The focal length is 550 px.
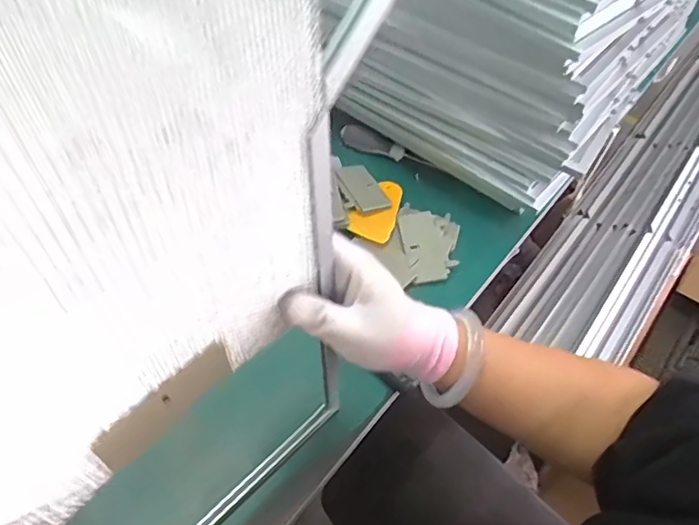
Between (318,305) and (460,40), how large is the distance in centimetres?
32.8

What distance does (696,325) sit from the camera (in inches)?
43.09

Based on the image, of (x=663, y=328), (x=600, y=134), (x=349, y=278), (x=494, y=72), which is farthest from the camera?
(x=663, y=328)

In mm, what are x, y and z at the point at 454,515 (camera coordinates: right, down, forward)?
(121, 292, 630)

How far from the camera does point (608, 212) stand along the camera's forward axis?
0.897m

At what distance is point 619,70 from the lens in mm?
554

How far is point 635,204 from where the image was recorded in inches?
34.90

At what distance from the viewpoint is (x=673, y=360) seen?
3.726 ft

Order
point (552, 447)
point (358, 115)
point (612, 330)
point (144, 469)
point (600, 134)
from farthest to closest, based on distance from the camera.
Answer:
point (612, 330) > point (358, 115) > point (600, 134) > point (144, 469) > point (552, 447)

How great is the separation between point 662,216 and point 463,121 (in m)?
0.475

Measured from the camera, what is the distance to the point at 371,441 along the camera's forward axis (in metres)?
0.681

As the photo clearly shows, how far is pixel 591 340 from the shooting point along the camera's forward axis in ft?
3.447

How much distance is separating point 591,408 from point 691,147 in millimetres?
764

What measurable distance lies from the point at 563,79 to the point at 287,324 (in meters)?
0.338

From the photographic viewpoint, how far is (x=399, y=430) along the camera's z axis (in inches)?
26.05

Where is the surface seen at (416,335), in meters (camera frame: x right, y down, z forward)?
(0.045, 0.049, 0.371)

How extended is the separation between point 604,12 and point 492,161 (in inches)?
6.92

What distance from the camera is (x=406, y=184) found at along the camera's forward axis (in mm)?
708

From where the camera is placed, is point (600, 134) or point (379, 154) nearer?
point (600, 134)

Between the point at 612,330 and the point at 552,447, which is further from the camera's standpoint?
the point at 612,330

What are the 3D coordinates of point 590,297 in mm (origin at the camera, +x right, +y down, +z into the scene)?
(442, 64, 1002)

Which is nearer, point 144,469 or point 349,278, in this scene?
point 349,278

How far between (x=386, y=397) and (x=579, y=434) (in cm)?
18.6
